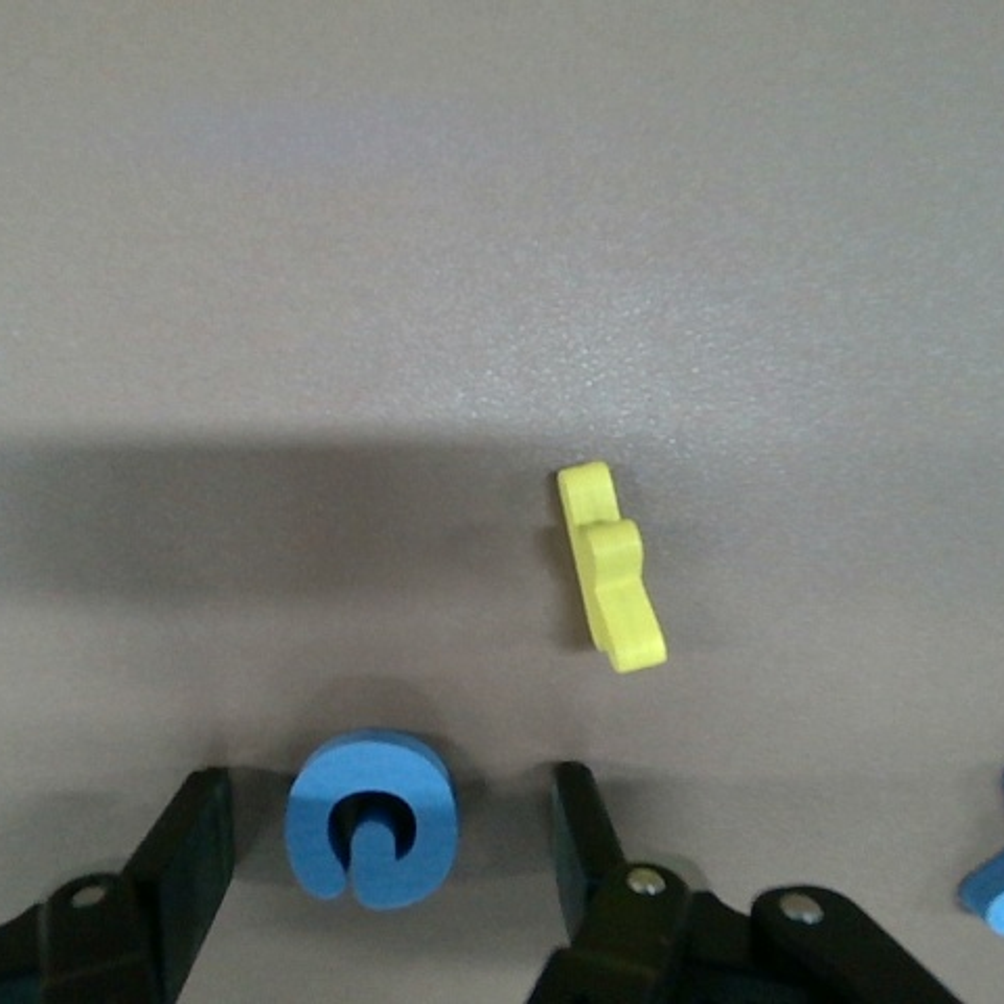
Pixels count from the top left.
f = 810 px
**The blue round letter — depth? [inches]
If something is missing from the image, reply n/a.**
5.7in

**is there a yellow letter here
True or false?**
true

